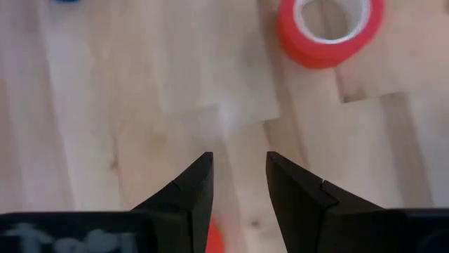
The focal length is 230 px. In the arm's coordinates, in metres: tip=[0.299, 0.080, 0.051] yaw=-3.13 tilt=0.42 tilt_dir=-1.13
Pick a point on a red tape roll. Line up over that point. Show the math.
Red tape roll: at (318, 53)
Where the gripper would land: (252, 152)
Error right in the image ≈ 0.042 m
Error up in the image ≈ 0.065 m
Image right, in the arm's axes = (cos(yaw), sin(yaw)) = (cos(-3.13), sin(-3.13)) = (-1.000, -0.012)
Image up, in the arm's axes = (-sin(yaw), cos(yaw)) = (0.012, -1.000)
Move = error right · image right + error up · image up = 0.042 · (-1.000, -0.012) + 0.065 · (0.012, -1.000) = (-0.041, -0.066) m
New position = tip + move = (0.299, 0.080) + (-0.041, -0.066) = (0.258, 0.014) m
Distance to move = √((-0.041)² + (-0.066)²) = 0.078 m
Lined up already (within 0.02 m)? 0.078 ≥ 0.02, so no
